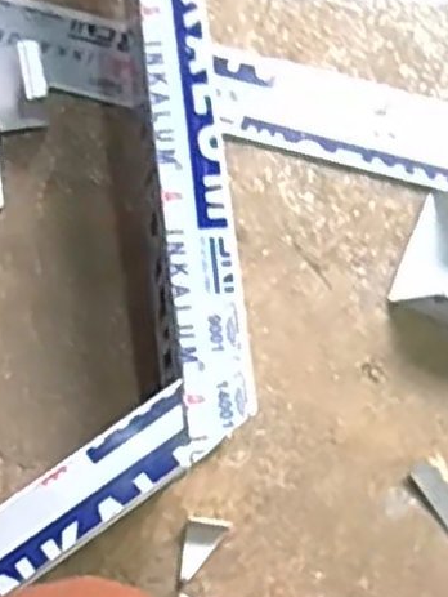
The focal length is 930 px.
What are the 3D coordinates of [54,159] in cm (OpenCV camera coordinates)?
(-13.6, -11.1, 74.1)

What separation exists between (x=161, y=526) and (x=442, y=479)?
8.11 inches

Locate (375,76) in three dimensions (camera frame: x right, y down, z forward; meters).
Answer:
(0.124, -0.184, 0.817)

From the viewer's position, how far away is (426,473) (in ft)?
2.26

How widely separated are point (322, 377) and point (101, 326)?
17.1 centimetres

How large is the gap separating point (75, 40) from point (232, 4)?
141mm

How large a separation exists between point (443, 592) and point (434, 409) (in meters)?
0.13

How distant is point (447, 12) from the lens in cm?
84.2

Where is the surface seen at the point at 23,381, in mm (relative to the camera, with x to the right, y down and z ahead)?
(-150, 62, 680)

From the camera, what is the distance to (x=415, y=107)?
31.73 inches

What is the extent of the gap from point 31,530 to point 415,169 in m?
0.43

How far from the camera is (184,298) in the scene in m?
0.60

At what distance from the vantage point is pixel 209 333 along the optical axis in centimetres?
59.4

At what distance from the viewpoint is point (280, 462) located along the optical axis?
0.68 metres

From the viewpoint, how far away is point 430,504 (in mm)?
689

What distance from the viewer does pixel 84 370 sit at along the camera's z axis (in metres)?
0.69

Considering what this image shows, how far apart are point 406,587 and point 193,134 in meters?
0.35

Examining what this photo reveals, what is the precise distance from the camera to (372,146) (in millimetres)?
787
